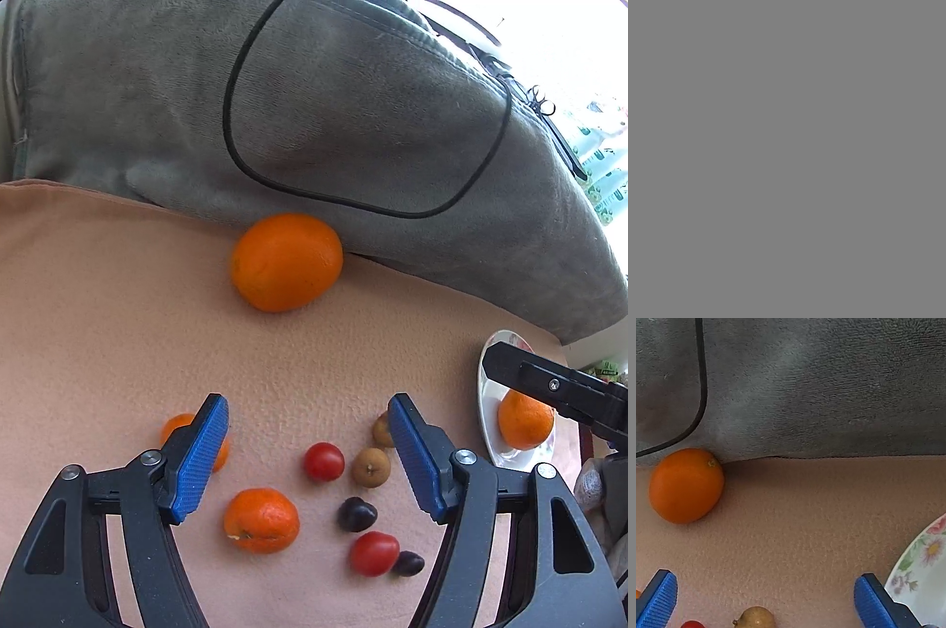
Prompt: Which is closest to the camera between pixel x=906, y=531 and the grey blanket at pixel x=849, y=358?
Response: the grey blanket at pixel x=849, y=358

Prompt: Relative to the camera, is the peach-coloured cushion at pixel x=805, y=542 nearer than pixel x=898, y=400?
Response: no

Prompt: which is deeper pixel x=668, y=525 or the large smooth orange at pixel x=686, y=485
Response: pixel x=668, y=525

